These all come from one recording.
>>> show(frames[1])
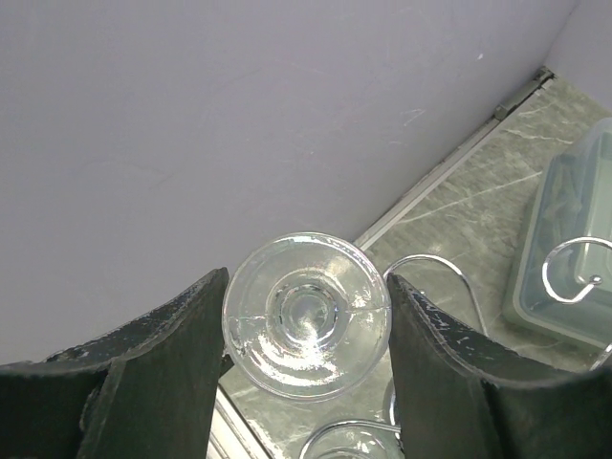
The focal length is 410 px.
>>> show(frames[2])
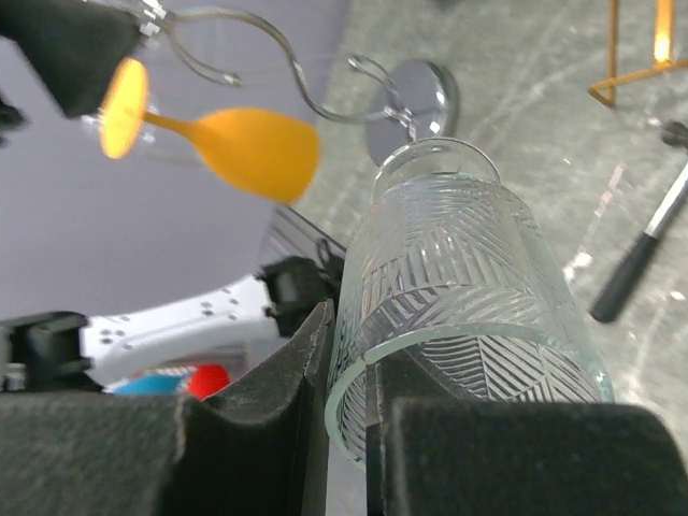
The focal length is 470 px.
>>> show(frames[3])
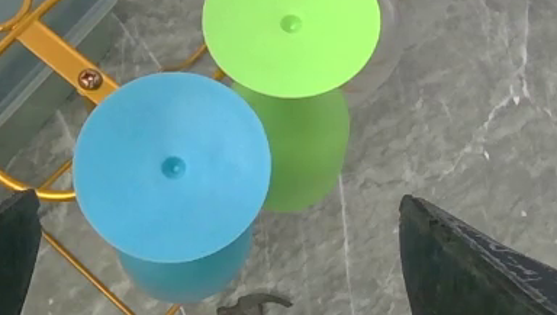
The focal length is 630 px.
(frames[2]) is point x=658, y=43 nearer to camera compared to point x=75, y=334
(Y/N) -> Y
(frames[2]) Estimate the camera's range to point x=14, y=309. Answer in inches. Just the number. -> 27.6
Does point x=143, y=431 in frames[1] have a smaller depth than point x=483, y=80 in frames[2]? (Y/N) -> Y
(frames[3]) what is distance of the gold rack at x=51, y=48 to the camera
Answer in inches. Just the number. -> 10.1
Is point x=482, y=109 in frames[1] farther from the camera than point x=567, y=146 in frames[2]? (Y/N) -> Y
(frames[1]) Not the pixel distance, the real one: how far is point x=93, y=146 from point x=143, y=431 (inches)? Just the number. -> 7.0
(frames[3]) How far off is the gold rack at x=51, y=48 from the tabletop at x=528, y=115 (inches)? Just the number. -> 21.4
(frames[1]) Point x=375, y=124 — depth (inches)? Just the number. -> 15.7
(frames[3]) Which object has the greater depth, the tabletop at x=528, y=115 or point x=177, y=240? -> tabletop at x=528, y=115
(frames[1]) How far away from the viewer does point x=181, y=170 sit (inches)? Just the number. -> 10.6
